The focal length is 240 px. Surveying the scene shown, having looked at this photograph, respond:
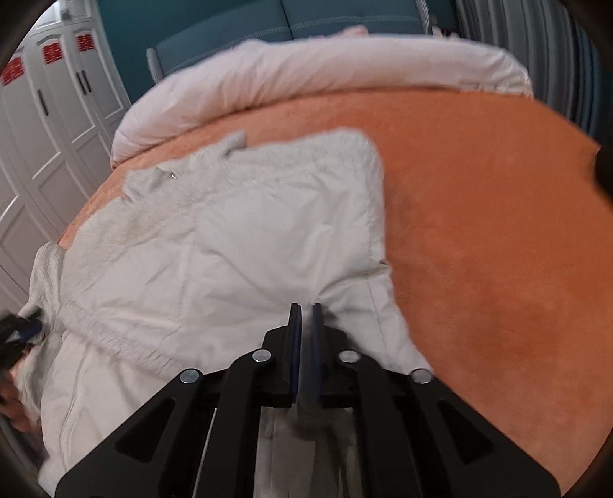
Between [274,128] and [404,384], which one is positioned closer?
[404,384]

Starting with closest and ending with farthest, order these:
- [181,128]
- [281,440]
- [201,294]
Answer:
1. [281,440]
2. [201,294]
3. [181,128]

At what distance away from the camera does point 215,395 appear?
0.062 meters

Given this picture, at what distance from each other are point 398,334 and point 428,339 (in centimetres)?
2.2

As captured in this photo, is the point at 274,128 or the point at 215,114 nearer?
the point at 274,128

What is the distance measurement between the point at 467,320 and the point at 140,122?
0.941m

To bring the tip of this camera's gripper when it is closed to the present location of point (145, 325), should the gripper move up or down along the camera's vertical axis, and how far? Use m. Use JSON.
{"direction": "down", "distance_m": 0.025}

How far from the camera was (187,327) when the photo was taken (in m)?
0.145

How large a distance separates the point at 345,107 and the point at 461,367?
42.6cm

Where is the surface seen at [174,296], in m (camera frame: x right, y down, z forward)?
(-0.108, 0.037, 0.165)

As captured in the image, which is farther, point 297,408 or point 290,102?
point 290,102

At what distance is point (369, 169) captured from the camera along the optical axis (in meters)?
0.179

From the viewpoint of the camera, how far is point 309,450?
0.264ft

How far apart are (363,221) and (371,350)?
0.082 metres

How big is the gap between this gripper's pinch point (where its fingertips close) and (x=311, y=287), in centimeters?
1.8

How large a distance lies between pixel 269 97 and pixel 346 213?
55.9 centimetres

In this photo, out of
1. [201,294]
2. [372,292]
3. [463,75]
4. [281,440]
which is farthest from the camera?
[463,75]

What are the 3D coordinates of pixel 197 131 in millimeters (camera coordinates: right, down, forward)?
(-306, -328, 538)

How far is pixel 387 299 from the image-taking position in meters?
0.119

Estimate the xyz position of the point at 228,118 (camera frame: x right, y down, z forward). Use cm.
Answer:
(-21.5, -34.9, 53.0)

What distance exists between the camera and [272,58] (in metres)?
0.469

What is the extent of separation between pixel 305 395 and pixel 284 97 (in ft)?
2.121

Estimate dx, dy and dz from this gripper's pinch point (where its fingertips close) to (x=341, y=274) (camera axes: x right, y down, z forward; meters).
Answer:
(0.017, -0.022, 0.006)

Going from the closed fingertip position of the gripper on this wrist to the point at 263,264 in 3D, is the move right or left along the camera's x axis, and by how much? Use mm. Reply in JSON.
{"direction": "left", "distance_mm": 32}

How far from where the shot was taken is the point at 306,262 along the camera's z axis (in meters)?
0.150

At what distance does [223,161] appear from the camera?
274 mm

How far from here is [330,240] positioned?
0.505 feet
